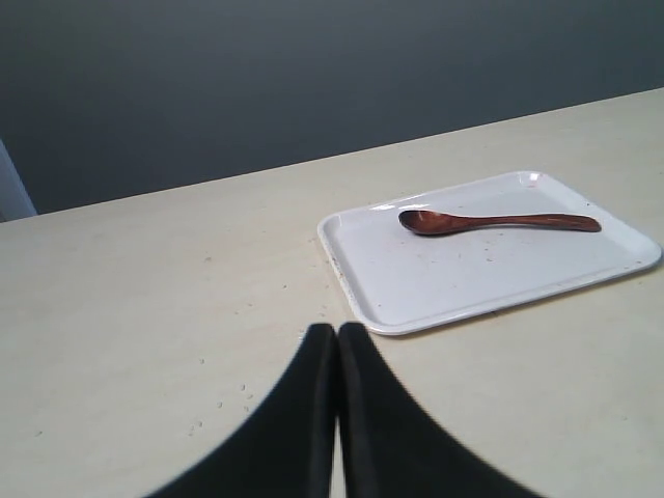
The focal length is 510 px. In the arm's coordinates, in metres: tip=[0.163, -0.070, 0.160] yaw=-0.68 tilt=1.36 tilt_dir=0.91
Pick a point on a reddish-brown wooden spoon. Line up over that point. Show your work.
Reddish-brown wooden spoon: pixel (498, 220)
Where the gripper would land: below the image
Gap right in the image ≈ 0.149 m
Gap up in the image ≈ 0.350 m
Image right, in the arm's axes = (cos(yaw), sin(yaw)) = (cos(-0.68), sin(-0.68)) = (0.778, -0.629)
Image up, in the arm's axes = (-sin(yaw), cos(yaw)) = (0.629, 0.778)
Move = gap right * image right + gap up * image up = 0.149 * (0.778, -0.629) + 0.350 * (0.629, 0.778) = (0.336, 0.179) m
Target = tip + move = (0.163, -0.070) + (0.336, 0.179) = (0.499, 0.109) m
Length of the move = sqrt(0.336^2 + 0.179^2) = 0.381 m
Lined up to begin with (within 0.02 m)? 0.381 >= 0.02, so no
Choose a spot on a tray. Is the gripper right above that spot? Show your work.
Tray: pixel (467, 281)
Where the gripper would land: below the image
Gap right in the image ≈ 0.099 m
Gap up in the image ≈ 0.261 m
Image right, in the arm's axes = (cos(yaw), sin(yaw)) = (cos(-0.68), sin(-0.68)) = (0.778, -0.629)
Image up, in the arm's axes = (-sin(yaw), cos(yaw)) = (0.629, 0.778)
Move = gap right * image right + gap up * image up = 0.099 * (0.778, -0.629) + 0.261 * (0.629, 0.778) = (0.241, 0.141) m
Target = tip + move = (0.163, -0.070) + (0.241, 0.141) = (0.404, 0.071) m
Length of the move = sqrt(0.241^2 + 0.141^2) = 0.279 m
Lined up (within 0.02 m)? 0.279 >= 0.02, so no
